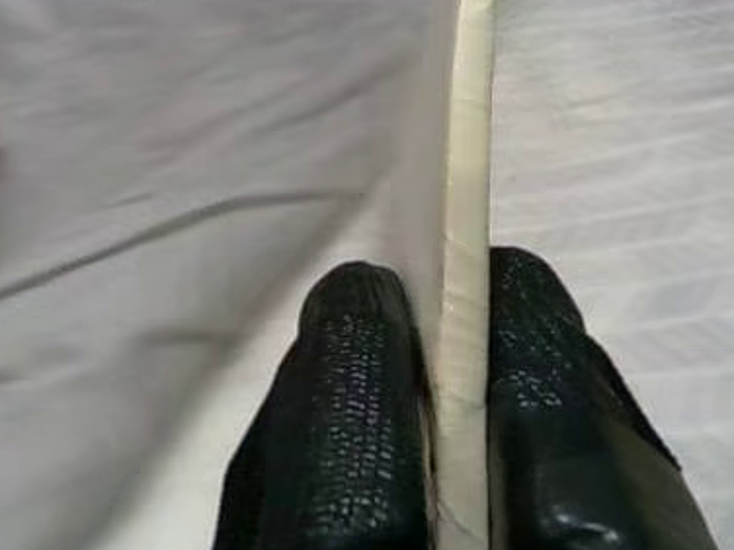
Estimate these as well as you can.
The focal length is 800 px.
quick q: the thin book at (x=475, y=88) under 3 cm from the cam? no
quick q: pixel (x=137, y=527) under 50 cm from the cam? yes
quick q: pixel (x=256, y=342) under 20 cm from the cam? no
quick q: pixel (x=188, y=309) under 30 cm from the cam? no
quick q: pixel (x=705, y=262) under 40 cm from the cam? no
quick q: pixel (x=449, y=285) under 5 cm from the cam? no
